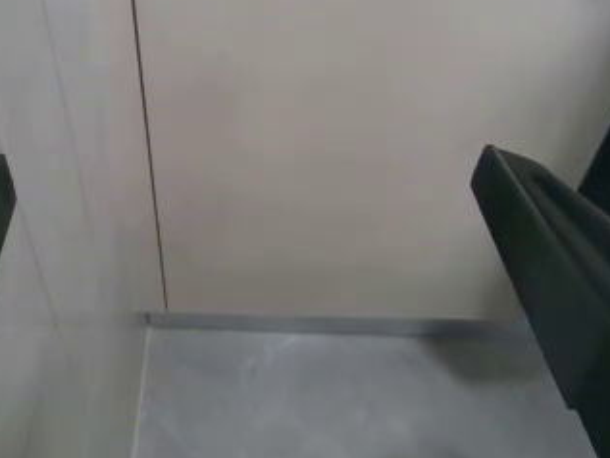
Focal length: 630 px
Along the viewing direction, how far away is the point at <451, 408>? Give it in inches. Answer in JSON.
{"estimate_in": 30.6}

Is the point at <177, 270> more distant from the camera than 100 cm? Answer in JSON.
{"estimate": false}

